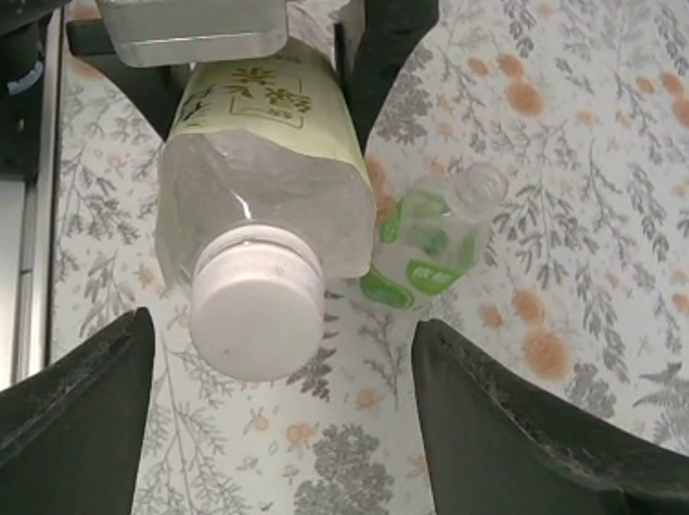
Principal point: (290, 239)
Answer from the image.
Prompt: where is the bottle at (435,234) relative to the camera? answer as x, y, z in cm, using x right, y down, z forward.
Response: 9.2, -0.3, 45.7

